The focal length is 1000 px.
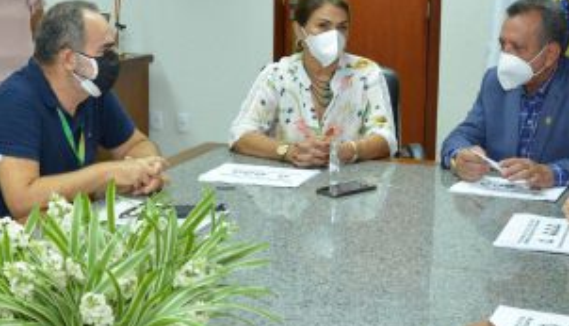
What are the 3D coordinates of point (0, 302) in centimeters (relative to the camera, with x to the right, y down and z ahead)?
(-35, 17, 123)

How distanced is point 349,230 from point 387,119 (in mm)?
1064

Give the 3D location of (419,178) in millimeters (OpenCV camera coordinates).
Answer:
(394, 44, 2915)

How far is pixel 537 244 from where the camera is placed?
7.18 ft

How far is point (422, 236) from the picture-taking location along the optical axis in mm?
2255

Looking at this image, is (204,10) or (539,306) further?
(204,10)

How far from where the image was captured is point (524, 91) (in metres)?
3.08

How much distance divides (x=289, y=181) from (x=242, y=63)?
10.0 feet

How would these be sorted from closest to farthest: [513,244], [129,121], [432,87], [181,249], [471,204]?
1. [181,249]
2. [513,244]
3. [471,204]
4. [129,121]
5. [432,87]

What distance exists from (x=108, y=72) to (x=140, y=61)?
323cm

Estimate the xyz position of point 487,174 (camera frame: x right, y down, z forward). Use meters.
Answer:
(0.59, 0.03, 2.90)

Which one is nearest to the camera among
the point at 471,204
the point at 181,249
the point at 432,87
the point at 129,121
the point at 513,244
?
the point at 181,249

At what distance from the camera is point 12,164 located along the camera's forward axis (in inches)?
95.8

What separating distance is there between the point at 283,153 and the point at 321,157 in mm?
143

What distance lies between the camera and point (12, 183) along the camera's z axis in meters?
2.41

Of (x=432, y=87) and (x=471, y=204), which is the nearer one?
(x=471, y=204)

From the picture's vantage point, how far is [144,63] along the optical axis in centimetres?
586

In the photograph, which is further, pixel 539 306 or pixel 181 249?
pixel 539 306

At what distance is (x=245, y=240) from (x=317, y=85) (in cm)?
124

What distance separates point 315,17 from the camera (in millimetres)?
3212

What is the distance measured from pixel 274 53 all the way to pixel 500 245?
362cm

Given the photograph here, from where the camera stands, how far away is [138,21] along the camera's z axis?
5946mm

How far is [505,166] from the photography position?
2.76m
